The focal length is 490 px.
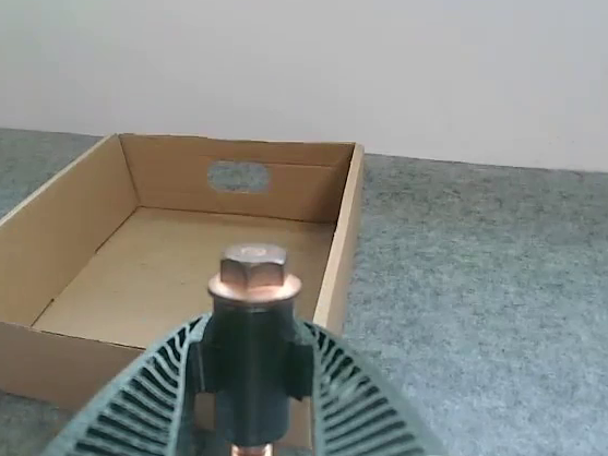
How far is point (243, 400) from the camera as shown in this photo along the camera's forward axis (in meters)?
0.11

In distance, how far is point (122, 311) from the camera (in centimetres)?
31.3

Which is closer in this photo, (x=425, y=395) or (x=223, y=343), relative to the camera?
(x=223, y=343)

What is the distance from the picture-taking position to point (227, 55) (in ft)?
1.50

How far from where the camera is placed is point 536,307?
11.73 inches

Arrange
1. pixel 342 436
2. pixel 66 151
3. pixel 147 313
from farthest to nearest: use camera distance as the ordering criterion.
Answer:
pixel 66 151
pixel 147 313
pixel 342 436

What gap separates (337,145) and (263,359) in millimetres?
249

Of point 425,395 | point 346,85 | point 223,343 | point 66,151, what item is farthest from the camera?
point 66,151

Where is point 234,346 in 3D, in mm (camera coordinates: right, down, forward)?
(-15, 26, 109)

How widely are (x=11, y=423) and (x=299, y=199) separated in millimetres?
226

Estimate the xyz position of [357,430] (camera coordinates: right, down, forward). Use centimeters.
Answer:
(0.9, 3.6, 8.6)

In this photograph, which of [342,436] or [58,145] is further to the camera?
[58,145]

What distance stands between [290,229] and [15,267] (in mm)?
182

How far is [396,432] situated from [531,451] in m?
0.18

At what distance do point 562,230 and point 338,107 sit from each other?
21.6 centimetres

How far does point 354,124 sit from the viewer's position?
0.46 m

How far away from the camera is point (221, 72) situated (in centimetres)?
46.6

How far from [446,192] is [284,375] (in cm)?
33.1

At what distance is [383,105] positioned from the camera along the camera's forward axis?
1.453 ft

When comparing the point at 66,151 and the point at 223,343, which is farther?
the point at 66,151

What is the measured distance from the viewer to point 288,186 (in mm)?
369

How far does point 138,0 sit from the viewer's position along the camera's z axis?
1.475 feet

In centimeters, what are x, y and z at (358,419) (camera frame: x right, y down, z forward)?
(1.0, 3.5, 8.9)
